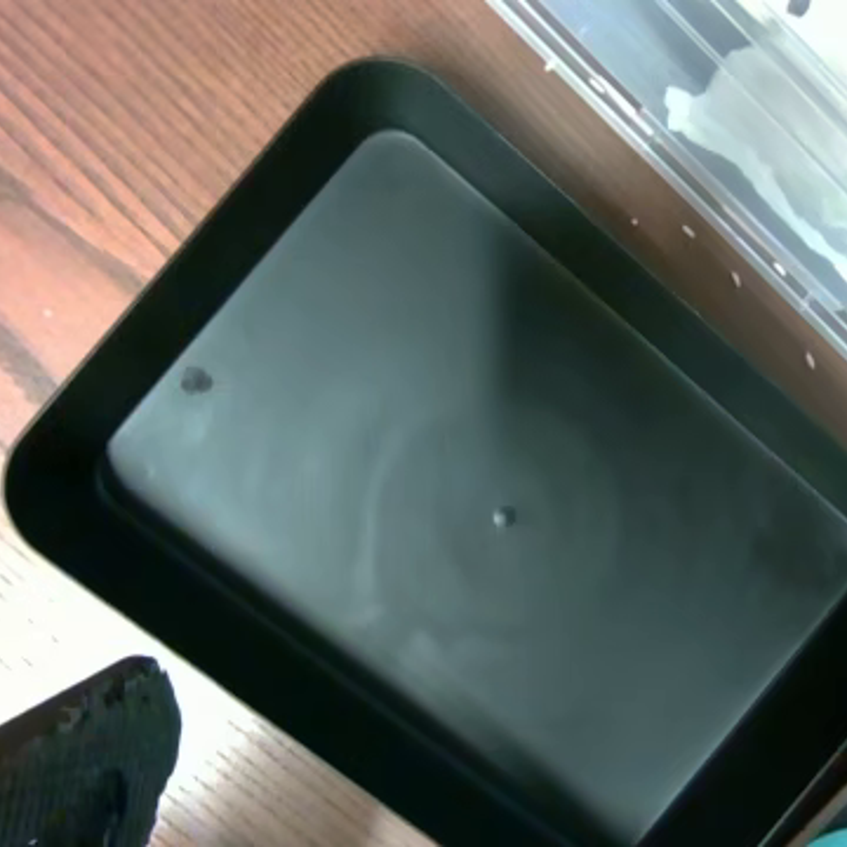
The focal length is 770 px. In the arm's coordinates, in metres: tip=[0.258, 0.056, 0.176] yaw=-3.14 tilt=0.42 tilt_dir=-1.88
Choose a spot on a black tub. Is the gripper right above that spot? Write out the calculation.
Black tub: pixel (474, 497)
Where the gripper would land: (450, 491)
Gap right in the picture ≈ 0.009 m
Gap up in the picture ≈ -0.002 m
Picture right, in the arm's axes = (cos(yaw), sin(yaw)) = (cos(-3.14), sin(-3.14)) = (-1.000, -0.002)
Picture up, in the arm's axes = (-sin(yaw), cos(yaw)) = (0.002, -1.000)
Move = gap right × picture right + gap up × picture up = 0.009 × (-1.000, -0.002) + (-0.002) × (0.002, -1.000) = (-0.009, 0.002) m
Goal = tip + move = (0.258, 0.056) + (-0.009, 0.002) = (0.249, 0.058) m
Length of the move = √((-0.009)² + 0.002²) = 0.009 m
Lined up (within 0.02 m)? 0.009 < 0.02, so yes
